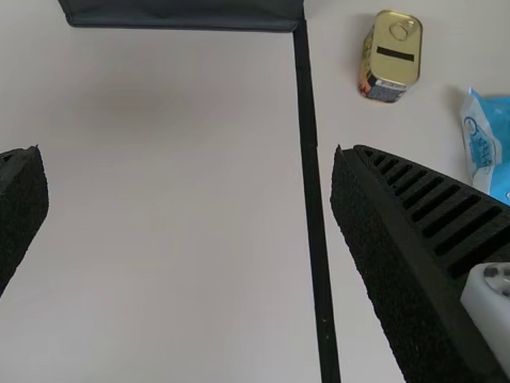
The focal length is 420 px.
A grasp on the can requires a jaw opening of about sixty-one millimetres.
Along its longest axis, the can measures one hundred nine millimetres.
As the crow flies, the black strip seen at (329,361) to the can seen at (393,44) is three hundred thirty-nine millimetres.
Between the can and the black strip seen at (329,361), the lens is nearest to the black strip.
